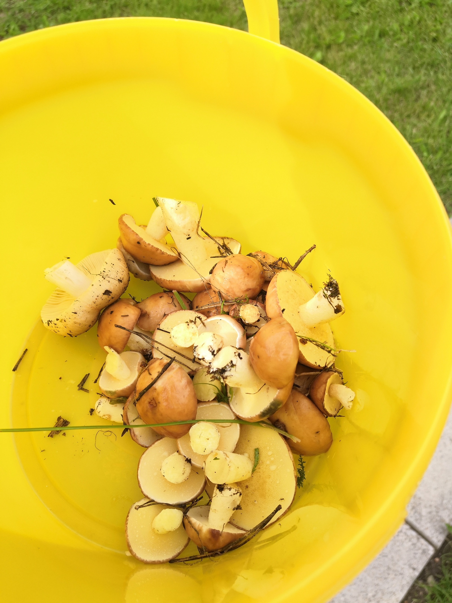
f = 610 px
> Planning a pinch grasp on the white mushroom stem located at (235, 368): how wide is it?
0.023 meters, roughly.
> Depth reading at the small mushroom located at (83, 291)?
It's about 0.449 meters away.
> To grasp the brown mushroom cap located at (166, 398), what opening width is needed?
I'd put it at 0.053 meters.
> The cut mushroom stem located at (227, 467) — how wide is it in reality?
Just about 0.019 meters.
> If you stretched a string from the white mushroom stem located at (235, 368) straight to the small mushroom located at (83, 291), how long would it be?
Best guess: 0.139 meters.
> wondering how long the small mushroom located at (83, 291) is
around 0.077 meters
